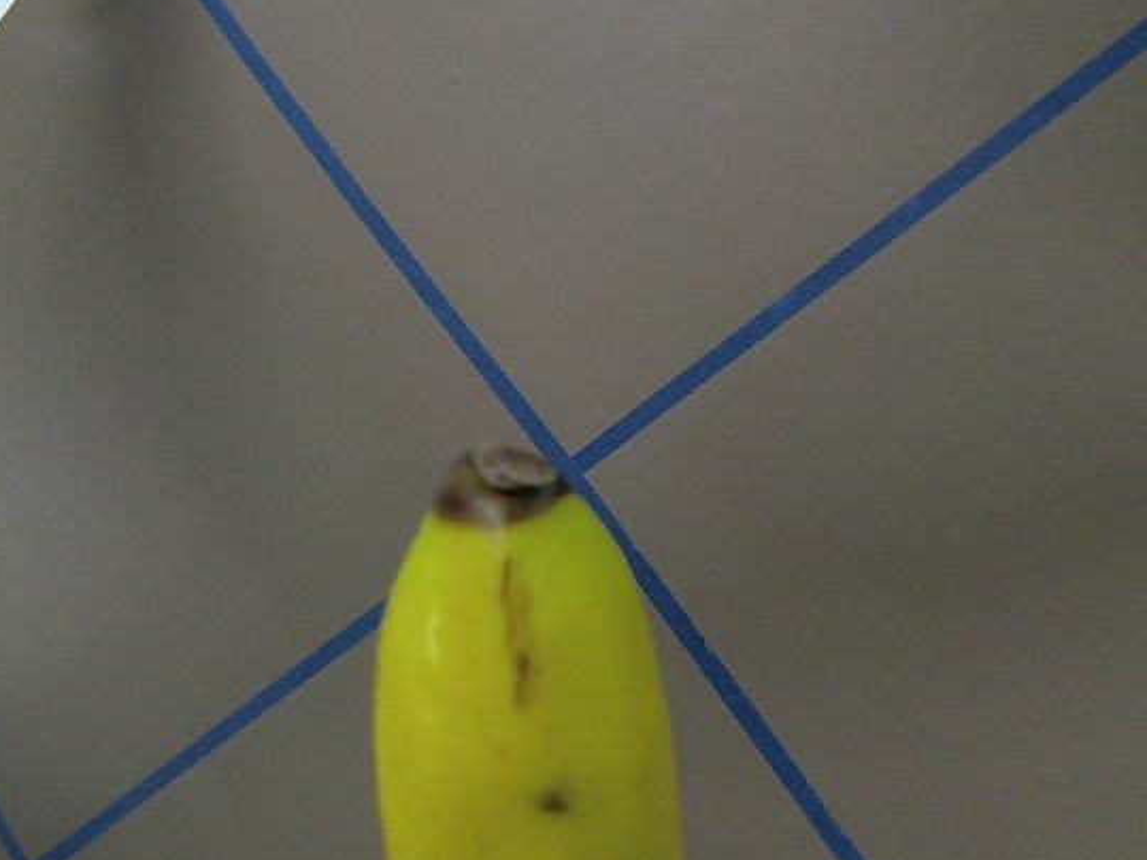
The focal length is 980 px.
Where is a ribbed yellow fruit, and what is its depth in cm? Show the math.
Position in the image: (524, 754)
Edges: (375, 714), (661, 685)
Span in pixels = √((661 − 375)² + (714 − 685)²) = 287 px
Real span ≈ 3.4 cm
Depth = focal length × real span ÷ span in pixels = 980 × 3.4 ÷ 287 = 11.6 cm
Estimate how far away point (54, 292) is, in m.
0.556
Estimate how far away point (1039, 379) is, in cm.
40.9
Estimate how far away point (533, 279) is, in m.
0.473
